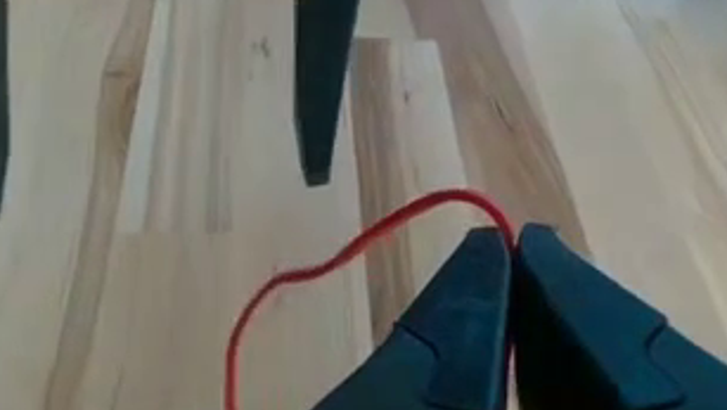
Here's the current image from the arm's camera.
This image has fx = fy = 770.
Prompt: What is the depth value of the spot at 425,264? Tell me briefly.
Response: That's 0.285m.

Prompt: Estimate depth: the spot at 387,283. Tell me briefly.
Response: I'd say 0.279m.

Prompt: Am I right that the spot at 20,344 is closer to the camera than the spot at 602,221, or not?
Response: Yes

